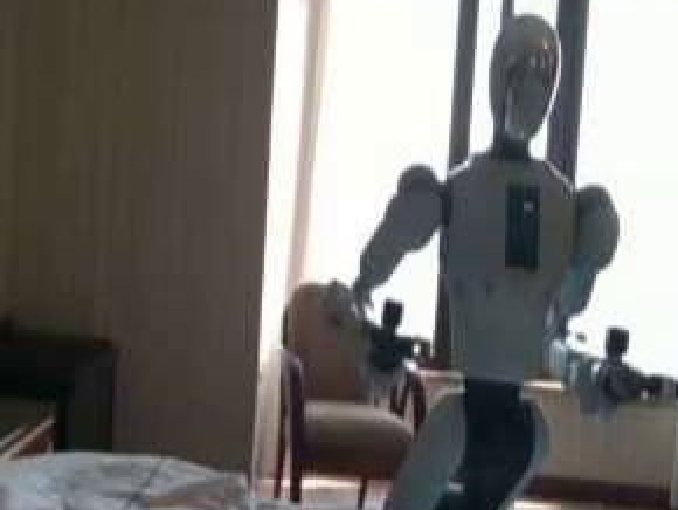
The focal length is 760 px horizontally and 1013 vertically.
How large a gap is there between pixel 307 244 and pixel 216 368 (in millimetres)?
1220

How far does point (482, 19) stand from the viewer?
4652mm

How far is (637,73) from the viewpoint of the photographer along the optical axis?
4750mm

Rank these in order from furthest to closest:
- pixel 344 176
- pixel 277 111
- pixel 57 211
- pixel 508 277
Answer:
pixel 344 176 > pixel 277 111 > pixel 57 211 > pixel 508 277

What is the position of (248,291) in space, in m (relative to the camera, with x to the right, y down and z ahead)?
(-0.404, 0.121, 3.354)

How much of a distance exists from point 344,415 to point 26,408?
5.216ft

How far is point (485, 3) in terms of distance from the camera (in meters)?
4.666

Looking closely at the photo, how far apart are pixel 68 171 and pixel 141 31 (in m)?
0.566

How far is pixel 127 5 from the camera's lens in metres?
3.323

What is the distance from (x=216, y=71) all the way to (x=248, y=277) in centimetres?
70.4

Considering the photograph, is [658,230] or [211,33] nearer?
[211,33]

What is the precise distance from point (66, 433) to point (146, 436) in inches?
33.54

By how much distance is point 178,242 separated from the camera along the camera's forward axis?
3.330 m

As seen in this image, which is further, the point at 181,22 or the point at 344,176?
the point at 344,176

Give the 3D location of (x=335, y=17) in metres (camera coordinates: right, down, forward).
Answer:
(-0.036, -1.024, 4.507)

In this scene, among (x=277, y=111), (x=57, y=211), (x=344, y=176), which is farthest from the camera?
(x=344, y=176)

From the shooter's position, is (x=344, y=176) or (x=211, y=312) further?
(x=344, y=176)

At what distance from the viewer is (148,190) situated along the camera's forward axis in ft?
10.902

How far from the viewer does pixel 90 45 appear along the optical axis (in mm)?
3290

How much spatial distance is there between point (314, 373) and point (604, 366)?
7.022 ft

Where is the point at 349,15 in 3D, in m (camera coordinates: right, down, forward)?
(0.045, -1.045, 4.570)

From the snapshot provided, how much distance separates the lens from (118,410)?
3.244 m

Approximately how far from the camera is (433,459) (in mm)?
1823
